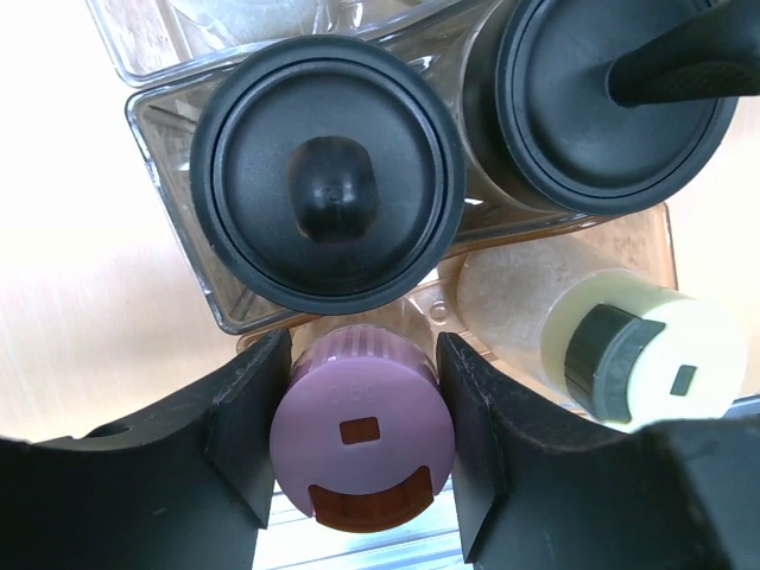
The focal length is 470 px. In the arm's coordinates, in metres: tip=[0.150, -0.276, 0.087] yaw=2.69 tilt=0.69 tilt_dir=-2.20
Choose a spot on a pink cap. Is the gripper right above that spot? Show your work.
Pink cap: at (362, 418)
Going straight down, the gripper lands at: (364, 342)
Gap right in the image ≈ -0.005 m
Gap up in the image ≈ -0.004 m
Image right, in the arm's axes = (cos(yaw), sin(yaw)) = (cos(2.69), sin(2.69)) = (-0.900, 0.436)
Image up, in the arm's axes = (-sin(yaw), cos(yaw)) = (-0.436, -0.900)
Move = gap right * image right + gap up * image up = -0.005 * (-0.900, 0.436) + (-0.004) * (-0.436, -0.900) = (0.006, 0.001) m
New position = tip + move = (0.150, -0.276) + (0.006, 0.001) = (0.156, -0.275) m
Length of the move = sqrt(0.006^2 + 0.001^2) = 0.006 m
Lined up (within 0.02 m)? 0.006 < 0.02, so yes
